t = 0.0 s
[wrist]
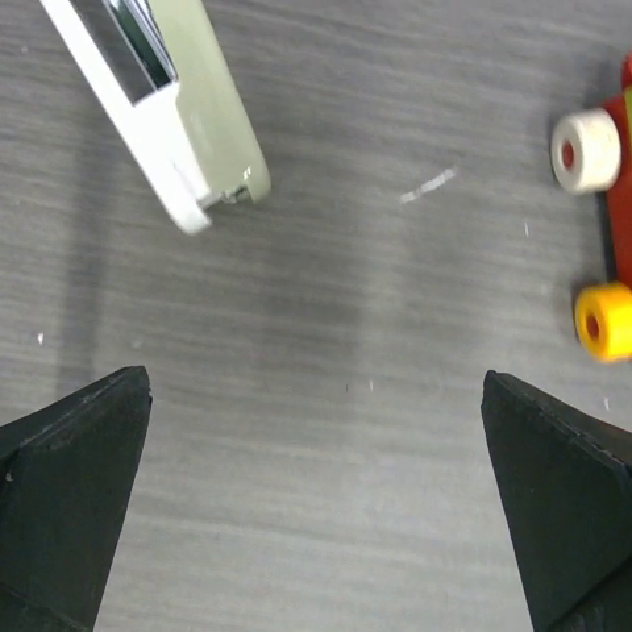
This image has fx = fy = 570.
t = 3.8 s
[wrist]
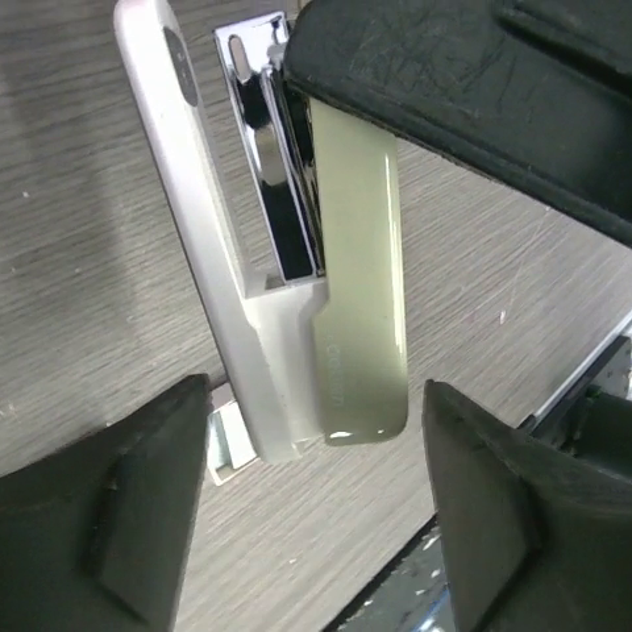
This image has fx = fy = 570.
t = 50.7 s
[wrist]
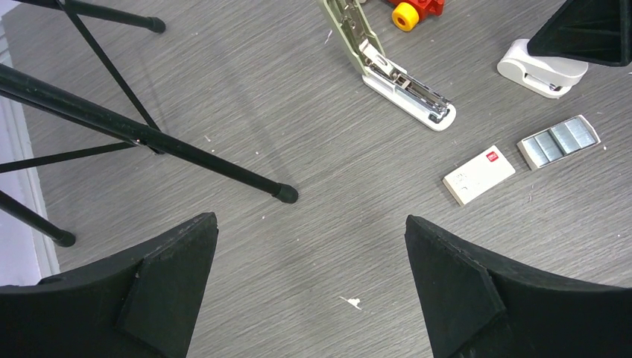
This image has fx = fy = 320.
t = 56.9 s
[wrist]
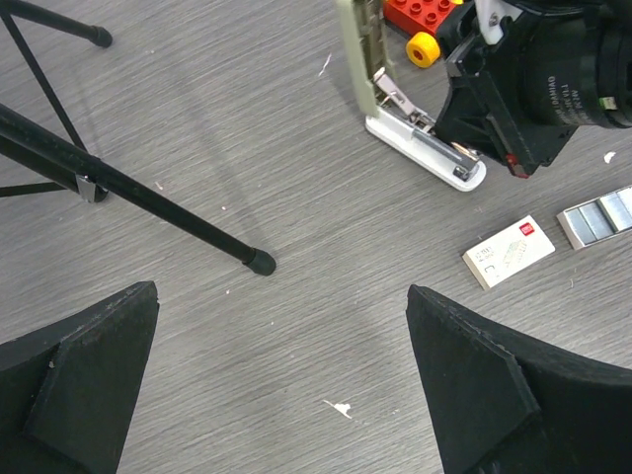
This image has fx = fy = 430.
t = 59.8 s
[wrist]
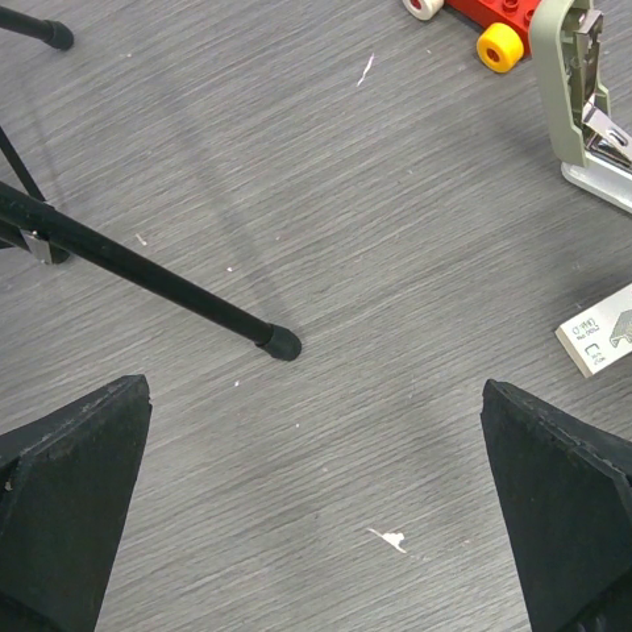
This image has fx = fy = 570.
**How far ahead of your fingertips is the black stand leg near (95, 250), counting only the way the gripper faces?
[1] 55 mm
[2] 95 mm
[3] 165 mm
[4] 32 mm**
2

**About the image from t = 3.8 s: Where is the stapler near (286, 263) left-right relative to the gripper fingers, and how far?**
5 mm left

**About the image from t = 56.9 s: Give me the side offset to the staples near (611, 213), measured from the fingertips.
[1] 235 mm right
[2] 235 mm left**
1

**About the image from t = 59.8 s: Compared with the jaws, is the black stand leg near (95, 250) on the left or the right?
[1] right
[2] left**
2

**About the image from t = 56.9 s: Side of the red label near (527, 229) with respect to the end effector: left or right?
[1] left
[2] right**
2

